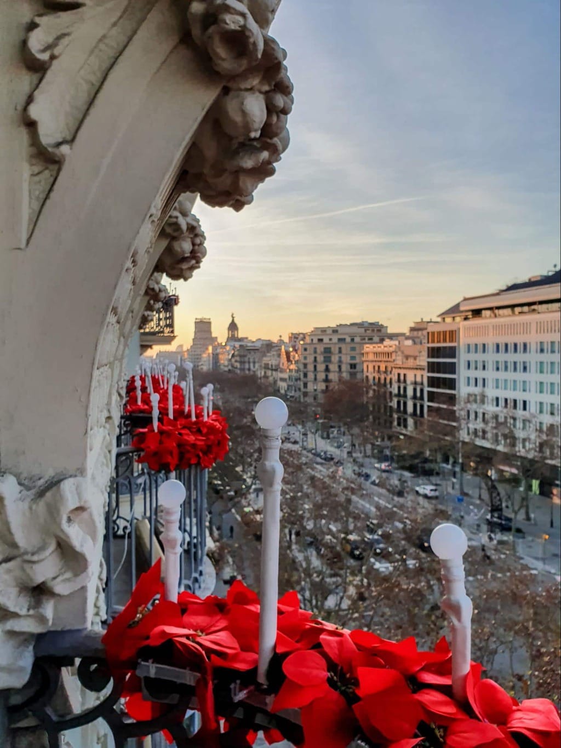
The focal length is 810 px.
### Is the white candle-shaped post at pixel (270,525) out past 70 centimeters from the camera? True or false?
true

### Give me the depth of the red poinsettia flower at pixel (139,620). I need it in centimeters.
143.9 centimeters

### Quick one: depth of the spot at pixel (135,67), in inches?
57.3 inches

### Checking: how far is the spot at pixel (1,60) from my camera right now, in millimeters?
1450 millimeters

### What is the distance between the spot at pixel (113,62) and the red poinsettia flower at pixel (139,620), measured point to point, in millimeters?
995 millimeters

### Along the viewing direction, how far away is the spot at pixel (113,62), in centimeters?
146.1 centimeters

